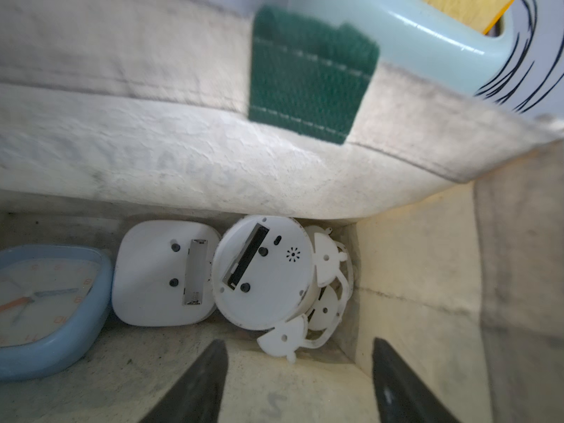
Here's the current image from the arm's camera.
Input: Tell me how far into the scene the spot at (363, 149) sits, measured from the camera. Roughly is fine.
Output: Approximately 10 cm.
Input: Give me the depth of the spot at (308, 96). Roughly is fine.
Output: 8 cm or so.
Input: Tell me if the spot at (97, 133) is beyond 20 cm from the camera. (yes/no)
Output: No.
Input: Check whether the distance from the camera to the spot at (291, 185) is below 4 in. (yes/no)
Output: No.
